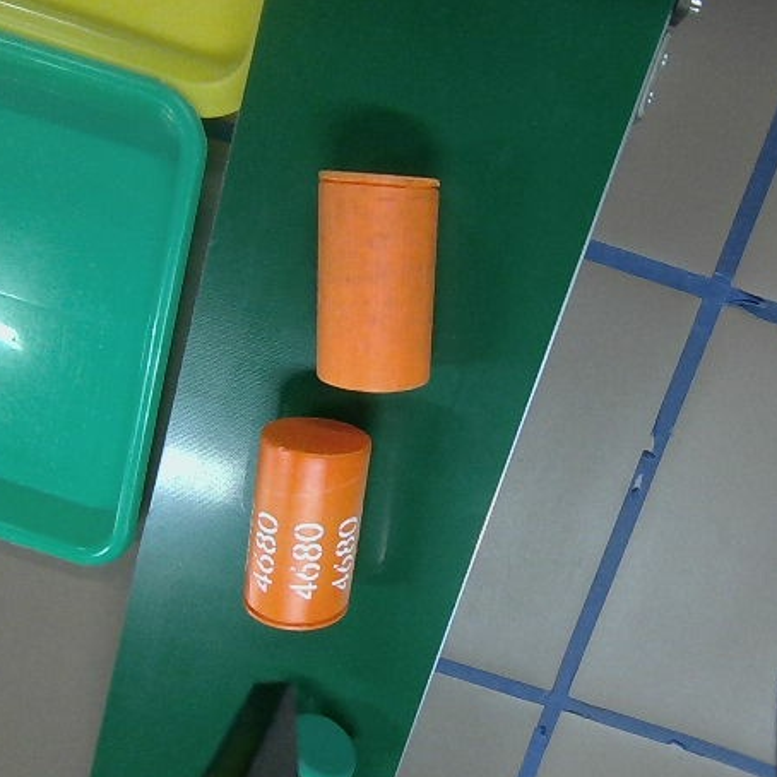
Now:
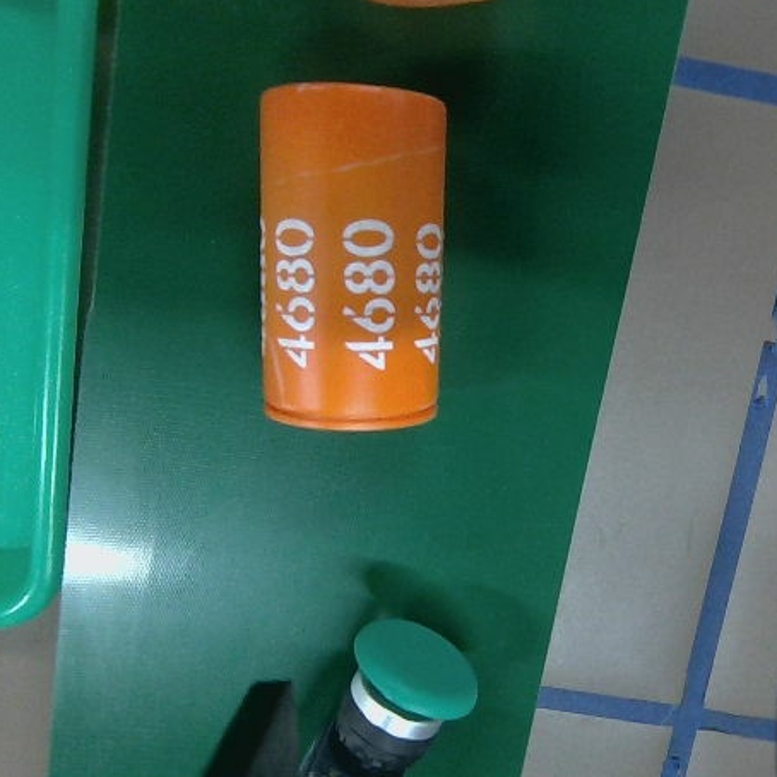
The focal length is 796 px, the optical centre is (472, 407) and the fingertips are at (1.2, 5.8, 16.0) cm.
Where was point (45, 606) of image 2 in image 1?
[121, 556]
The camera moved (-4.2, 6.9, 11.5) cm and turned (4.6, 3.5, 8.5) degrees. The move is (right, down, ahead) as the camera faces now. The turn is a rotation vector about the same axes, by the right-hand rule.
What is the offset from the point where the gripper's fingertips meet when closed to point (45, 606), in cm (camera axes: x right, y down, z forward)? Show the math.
Match in image 1: (121, 556)
Lens distortion: small
Without the rotation = (121, 556) rotated by (-4.6, -3.5, -8.5) degrees = (85, 686)
Disparity in y = 686 - 606 = 80 px
Pixels from centre = 686 - 407 = 279 px
Depth = (focal length * move down - pixels from centre * move ahead) / disparity = (796 * 6.9 - 279 * 11.5) / 80 = (5492.4 - 3208.5) / 80 = 2283.9 / 80 = 28.5 cm
Right of the camera = (x - centre x) * depth / focal length = (45 - 472) * 28.5 / 796 = -15.3 cm
Down from the camera = (y - centre y) * depth / focal length = (606 - 407) * 28.5 / 796 = 7.1 cm
Offset = (right, down, depth) - fingertips = (-15.3, 7.1, 28.5) - (1.2, 5.8, 16.0) = (-16.5, 1.3, 12.5) cm
Between the fingers? no
